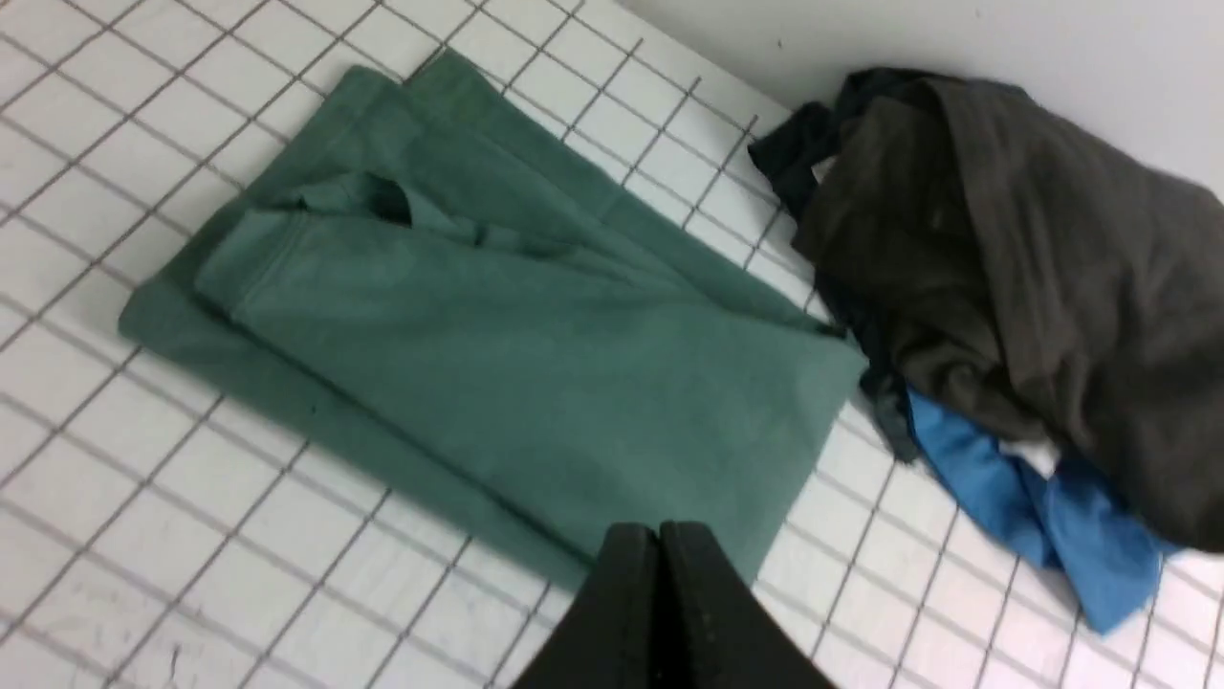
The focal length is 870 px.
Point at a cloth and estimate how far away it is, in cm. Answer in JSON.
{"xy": [435, 295], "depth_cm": 43.3}
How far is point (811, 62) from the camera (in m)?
0.575
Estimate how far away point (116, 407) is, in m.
0.429
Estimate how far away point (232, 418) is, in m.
0.437
